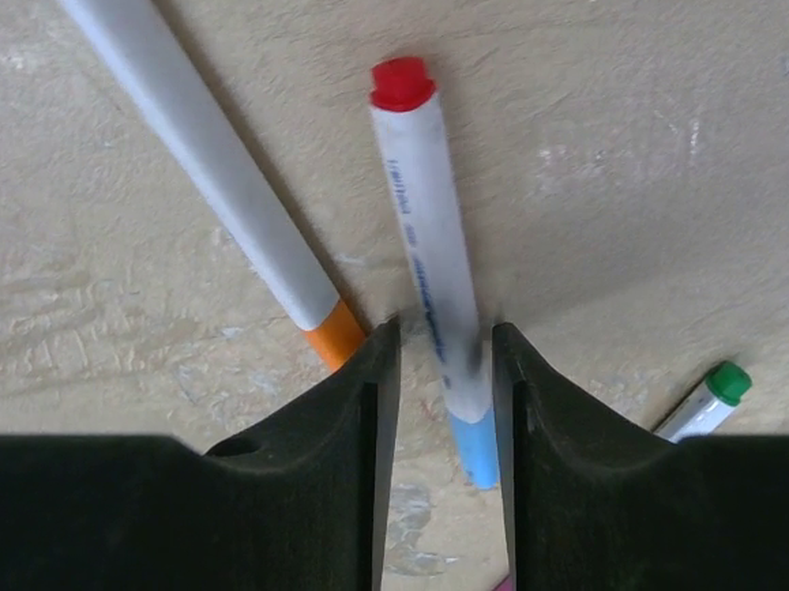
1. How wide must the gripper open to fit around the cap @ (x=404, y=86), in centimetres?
Approx. 1.1 centimetres.
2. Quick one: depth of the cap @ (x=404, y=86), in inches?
Approx. 4.2 inches.
